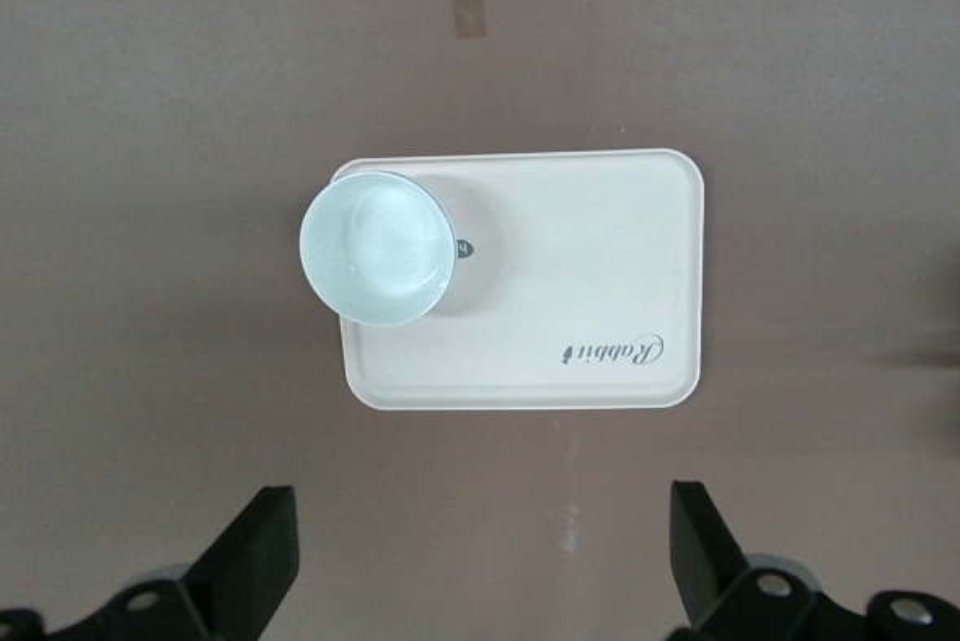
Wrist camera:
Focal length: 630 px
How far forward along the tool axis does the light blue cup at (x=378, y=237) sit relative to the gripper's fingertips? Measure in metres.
0.362 m.

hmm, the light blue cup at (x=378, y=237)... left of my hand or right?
Left.

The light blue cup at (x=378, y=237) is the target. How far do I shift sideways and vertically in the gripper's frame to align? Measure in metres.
0.112 m to the left, 0.047 m up.

